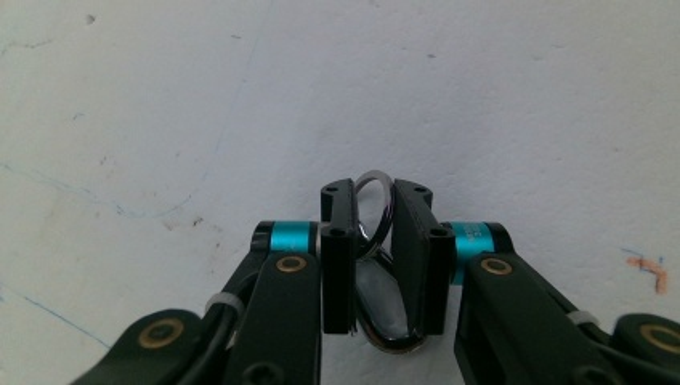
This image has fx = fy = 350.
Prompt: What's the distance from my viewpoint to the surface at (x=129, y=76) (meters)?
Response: From the lens, the surface at (x=129, y=76) is about 0.178 m away.

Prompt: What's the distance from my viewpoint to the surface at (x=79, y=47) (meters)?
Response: From the lens, the surface at (x=79, y=47) is about 0.195 m away.

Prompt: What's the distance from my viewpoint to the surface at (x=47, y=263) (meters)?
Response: From the lens, the surface at (x=47, y=263) is about 0.169 m away.

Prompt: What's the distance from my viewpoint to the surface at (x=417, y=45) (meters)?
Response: From the lens, the surface at (x=417, y=45) is about 0.133 m away.

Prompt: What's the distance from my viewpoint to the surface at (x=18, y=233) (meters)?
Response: From the lens, the surface at (x=18, y=233) is about 0.180 m away.

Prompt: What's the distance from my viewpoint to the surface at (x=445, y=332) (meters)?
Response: From the lens, the surface at (x=445, y=332) is about 0.107 m away.

